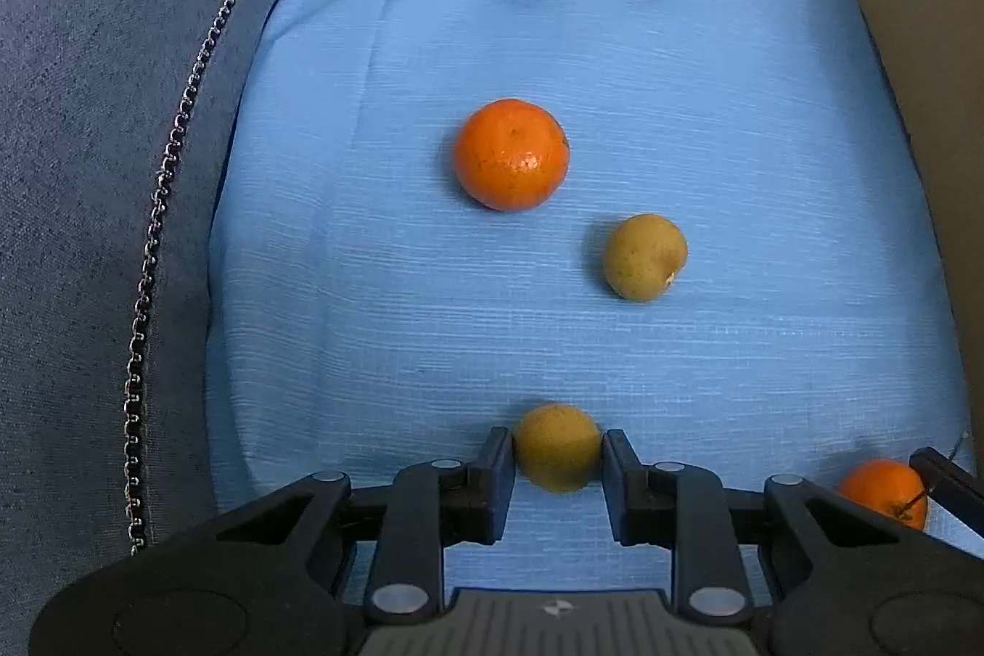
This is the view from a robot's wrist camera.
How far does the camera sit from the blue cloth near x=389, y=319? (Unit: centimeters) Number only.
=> 17.1
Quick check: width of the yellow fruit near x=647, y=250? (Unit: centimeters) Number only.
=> 2.5
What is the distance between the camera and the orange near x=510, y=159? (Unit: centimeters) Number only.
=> 16.6
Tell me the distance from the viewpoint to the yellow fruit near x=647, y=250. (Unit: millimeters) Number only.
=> 171
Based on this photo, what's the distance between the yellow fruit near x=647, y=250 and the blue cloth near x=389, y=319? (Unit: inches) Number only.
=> 3.4
